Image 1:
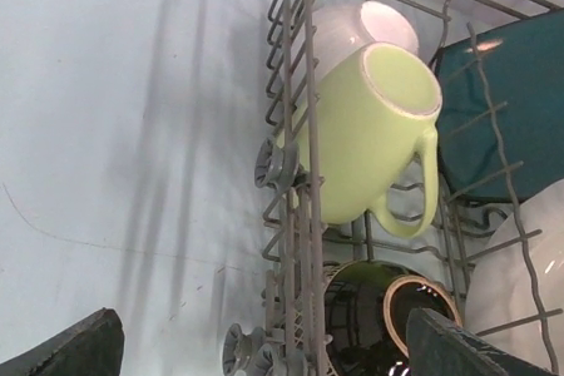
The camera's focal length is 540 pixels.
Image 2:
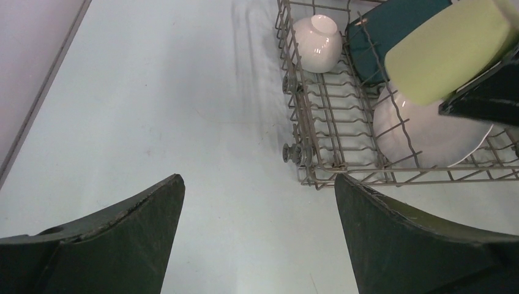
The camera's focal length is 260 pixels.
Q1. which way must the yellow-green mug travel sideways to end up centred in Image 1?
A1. Left

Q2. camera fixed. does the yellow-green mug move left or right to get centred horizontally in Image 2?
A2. Left

